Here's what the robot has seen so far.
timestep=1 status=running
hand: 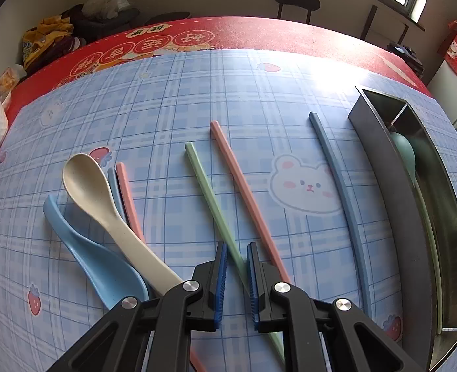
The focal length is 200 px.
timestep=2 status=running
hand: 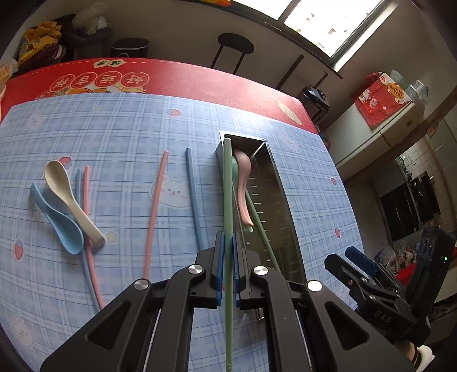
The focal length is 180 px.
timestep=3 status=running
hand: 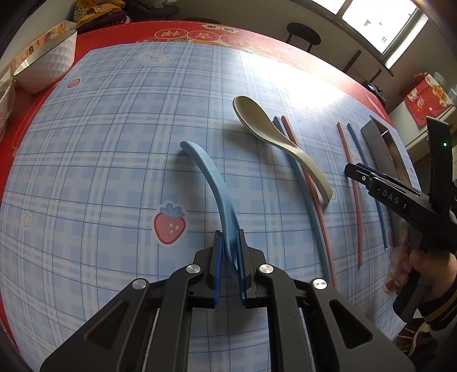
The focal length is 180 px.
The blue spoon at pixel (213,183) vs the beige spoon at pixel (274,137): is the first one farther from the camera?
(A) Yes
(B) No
B

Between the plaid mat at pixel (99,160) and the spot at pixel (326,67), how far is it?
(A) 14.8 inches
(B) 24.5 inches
B

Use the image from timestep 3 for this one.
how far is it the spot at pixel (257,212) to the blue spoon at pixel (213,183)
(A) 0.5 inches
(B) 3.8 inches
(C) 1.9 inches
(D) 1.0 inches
C

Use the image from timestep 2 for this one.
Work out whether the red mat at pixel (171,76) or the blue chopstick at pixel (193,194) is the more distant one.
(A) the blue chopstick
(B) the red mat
B

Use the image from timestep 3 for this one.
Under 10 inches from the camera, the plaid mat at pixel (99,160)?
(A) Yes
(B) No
A

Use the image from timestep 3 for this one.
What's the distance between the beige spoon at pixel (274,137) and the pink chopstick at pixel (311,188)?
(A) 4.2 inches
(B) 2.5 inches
B

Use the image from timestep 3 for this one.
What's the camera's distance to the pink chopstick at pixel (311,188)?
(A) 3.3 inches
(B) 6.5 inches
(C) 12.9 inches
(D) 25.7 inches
B

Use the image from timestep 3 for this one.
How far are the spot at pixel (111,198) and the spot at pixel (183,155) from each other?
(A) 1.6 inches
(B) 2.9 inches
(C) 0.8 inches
B

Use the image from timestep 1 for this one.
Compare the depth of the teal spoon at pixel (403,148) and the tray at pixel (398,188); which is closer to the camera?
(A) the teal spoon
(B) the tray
B

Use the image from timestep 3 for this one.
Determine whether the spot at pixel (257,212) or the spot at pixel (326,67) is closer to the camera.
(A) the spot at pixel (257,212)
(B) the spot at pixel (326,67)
A

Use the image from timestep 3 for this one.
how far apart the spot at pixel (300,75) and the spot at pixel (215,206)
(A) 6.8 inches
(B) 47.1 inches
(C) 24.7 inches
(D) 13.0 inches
D

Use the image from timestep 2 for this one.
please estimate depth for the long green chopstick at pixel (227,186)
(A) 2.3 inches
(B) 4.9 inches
B

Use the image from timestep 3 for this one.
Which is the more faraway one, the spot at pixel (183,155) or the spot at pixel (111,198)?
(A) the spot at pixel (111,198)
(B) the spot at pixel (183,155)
B

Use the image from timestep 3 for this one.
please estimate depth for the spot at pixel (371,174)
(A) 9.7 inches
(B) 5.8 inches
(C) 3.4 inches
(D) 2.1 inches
B

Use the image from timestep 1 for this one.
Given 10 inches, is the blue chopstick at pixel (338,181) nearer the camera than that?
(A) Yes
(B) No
A

